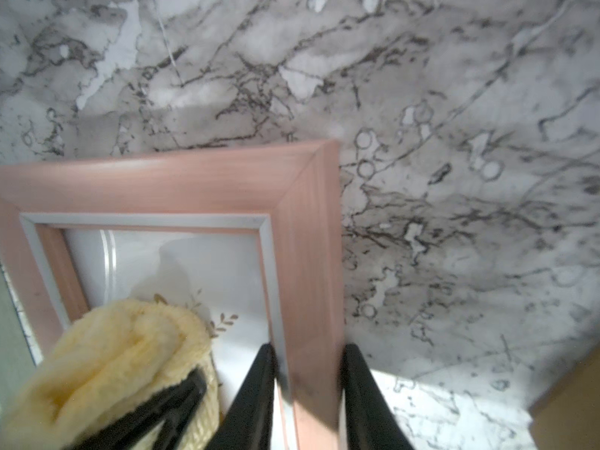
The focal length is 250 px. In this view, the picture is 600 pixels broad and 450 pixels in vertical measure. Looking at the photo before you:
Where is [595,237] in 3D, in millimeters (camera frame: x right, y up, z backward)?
(78, -3, -63)

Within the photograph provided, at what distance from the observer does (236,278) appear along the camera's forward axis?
9.5 centimetres

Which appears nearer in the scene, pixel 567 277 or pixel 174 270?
pixel 567 277

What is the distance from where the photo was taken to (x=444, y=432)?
0.096 meters

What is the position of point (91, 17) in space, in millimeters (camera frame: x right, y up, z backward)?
(-74, 69, -92)

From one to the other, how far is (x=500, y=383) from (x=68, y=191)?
6.32 inches

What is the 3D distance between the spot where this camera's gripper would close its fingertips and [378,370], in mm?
26

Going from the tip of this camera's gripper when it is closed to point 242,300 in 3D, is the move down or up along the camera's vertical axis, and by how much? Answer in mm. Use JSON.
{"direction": "up", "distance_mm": 22}

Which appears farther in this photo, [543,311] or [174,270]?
[174,270]

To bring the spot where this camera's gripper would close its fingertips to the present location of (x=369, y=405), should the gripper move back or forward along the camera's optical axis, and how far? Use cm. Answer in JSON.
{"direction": "back", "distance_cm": 3.0}

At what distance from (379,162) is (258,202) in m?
0.038

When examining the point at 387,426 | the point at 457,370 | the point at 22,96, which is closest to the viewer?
the point at 387,426

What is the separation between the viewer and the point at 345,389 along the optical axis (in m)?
0.090

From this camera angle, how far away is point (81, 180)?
0.088m

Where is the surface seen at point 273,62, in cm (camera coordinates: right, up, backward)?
(-0.8, 4.6, -7.6)

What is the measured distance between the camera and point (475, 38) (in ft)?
0.193

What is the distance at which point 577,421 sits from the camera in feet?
0.230

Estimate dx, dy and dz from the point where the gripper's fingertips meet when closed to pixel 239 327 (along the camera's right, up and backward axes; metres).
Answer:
(-0.029, 0.011, -0.005)

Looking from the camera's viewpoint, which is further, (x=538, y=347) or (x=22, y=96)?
(x=22, y=96)

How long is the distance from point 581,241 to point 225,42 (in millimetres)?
115

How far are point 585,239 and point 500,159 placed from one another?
30 millimetres

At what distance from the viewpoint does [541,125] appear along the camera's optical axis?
0.060 meters

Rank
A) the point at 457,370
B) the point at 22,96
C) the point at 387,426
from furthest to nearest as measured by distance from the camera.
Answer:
the point at 22,96
the point at 457,370
the point at 387,426

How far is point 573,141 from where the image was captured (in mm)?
59

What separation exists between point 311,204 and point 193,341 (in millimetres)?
69

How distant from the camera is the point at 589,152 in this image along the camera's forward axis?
0.191 feet
